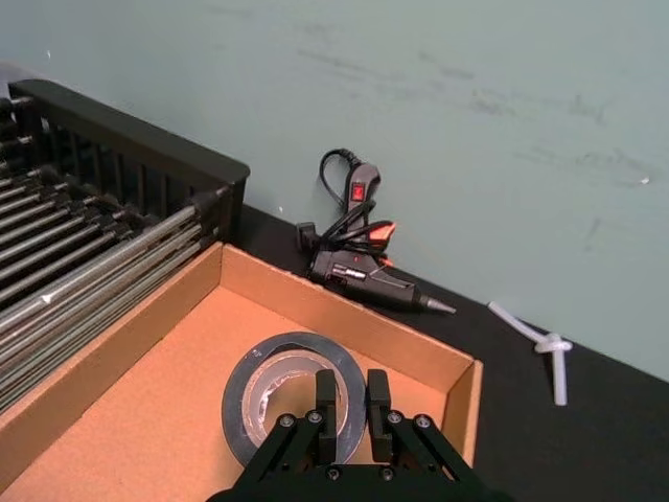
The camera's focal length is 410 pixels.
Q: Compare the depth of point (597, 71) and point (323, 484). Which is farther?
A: point (597, 71)
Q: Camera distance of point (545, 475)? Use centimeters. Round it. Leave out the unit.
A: 26
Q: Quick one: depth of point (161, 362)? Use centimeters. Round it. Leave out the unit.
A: 26
